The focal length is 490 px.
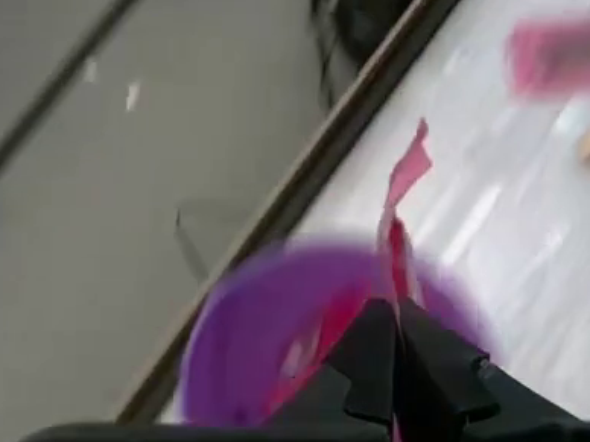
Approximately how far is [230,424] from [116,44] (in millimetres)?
1499

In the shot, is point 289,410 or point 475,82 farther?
point 475,82

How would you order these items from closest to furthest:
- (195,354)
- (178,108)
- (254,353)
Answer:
(195,354) → (254,353) → (178,108)

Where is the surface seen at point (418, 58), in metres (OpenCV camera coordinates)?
(0.095, -0.124, 0.372)

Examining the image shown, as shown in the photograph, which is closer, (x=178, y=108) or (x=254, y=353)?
(x=254, y=353)

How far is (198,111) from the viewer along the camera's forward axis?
1.397 m

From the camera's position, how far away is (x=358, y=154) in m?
0.364

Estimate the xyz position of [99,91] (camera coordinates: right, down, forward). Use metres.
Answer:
(-0.557, -0.371, 1.500)

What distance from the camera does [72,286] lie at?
1.354 metres

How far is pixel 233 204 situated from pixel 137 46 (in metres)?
0.593

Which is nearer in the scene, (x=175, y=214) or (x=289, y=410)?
(x=289, y=410)

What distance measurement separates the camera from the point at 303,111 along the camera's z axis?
4.312 ft

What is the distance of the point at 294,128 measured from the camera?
51.57 inches

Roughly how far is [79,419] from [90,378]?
0.100 metres

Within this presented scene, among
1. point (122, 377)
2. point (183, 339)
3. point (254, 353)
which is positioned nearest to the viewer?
point (254, 353)

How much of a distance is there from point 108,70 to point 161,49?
0.170 meters

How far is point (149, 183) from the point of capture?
1.377 metres

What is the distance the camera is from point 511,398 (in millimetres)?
59

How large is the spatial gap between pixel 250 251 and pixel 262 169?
968mm

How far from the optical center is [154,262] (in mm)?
1312

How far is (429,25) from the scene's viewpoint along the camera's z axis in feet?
1.202

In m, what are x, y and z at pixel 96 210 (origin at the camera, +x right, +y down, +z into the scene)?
(-0.532, -0.027, 1.396)

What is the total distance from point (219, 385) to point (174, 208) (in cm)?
112.4
